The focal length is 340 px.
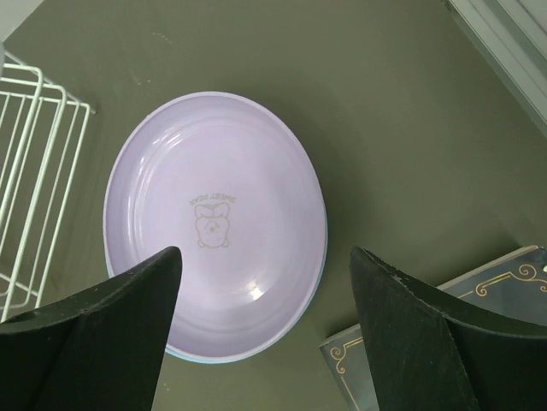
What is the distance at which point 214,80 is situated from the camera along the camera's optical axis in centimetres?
30.1

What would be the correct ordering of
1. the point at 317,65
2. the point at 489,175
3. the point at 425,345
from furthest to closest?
the point at 317,65 > the point at 489,175 > the point at 425,345

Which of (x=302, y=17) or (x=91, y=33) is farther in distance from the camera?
(x=91, y=33)

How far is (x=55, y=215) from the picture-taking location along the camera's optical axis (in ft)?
1.17

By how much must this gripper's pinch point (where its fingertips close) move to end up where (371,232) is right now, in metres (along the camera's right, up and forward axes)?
(0.074, 0.003, 0.091)

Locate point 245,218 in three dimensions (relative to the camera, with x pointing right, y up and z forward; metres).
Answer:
(-0.021, -0.008, 0.260)

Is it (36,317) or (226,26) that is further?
(226,26)

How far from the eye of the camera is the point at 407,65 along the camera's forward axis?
0.24 metres

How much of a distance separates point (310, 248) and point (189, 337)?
12.0 centimetres

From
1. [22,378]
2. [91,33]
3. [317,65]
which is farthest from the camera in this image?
[91,33]

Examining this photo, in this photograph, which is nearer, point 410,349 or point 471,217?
point 410,349

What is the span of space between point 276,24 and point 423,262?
225 millimetres

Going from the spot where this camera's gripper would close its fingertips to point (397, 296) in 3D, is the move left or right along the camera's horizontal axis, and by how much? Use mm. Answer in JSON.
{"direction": "right", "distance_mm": 39}

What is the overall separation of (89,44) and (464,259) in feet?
1.37

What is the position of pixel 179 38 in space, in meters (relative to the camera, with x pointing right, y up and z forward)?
(-0.091, 0.164, 0.320)

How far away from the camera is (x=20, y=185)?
0.38m

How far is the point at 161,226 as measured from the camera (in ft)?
0.94

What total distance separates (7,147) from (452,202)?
0.48m

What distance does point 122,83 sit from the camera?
0.34 meters

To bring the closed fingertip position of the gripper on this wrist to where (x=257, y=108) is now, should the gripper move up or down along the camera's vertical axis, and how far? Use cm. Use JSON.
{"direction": "up", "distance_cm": 8.8}

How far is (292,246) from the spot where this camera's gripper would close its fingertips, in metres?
0.10

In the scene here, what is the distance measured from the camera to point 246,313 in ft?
0.83

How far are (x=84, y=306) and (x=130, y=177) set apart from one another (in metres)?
0.23

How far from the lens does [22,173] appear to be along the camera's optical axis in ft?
1.26

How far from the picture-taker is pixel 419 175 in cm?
23.2

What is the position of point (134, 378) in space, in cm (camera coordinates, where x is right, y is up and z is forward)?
(-4.1, -5.0, 9.7)

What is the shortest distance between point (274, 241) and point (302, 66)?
14.3cm
